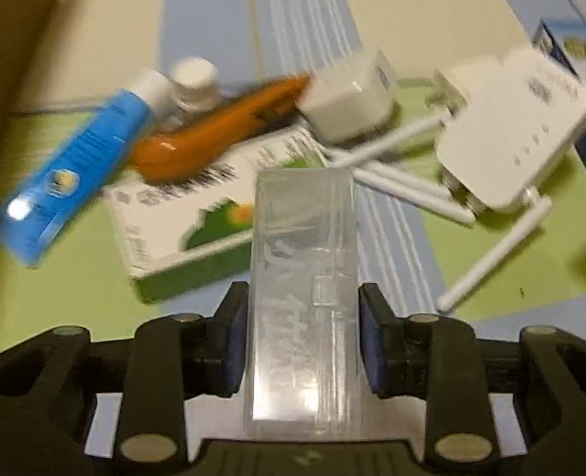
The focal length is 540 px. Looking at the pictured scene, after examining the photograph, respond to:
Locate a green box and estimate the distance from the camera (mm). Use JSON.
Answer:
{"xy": [190, 218], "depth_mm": 258}

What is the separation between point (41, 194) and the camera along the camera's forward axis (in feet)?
0.94

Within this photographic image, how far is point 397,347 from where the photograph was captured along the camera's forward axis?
0.11m

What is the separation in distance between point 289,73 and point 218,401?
0.722 feet

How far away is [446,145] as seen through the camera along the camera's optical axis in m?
0.29

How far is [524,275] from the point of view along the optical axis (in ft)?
0.93

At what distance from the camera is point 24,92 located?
13.06 inches

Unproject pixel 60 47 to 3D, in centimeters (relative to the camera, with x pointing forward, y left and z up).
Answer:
(35.6, 17.4, 13.7)

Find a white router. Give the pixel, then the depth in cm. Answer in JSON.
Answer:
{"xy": [517, 138], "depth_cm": 26.9}

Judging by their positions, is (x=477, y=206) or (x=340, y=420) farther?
(x=477, y=206)

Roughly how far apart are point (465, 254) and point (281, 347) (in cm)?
18.6

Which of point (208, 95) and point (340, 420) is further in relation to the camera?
point (208, 95)

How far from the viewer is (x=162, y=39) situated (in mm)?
363

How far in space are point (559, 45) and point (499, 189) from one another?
0.476 feet

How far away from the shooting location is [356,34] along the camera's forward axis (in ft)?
1.23

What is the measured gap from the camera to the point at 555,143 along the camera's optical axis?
0.26 meters

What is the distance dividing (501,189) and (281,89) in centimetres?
14.0

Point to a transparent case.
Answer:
(303, 289)

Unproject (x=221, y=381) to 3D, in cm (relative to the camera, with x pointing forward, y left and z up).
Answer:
(10.5, 1.4, -2.9)

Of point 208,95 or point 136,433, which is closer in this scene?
point 136,433

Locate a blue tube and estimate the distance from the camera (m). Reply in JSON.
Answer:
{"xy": [75, 174], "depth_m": 0.292}
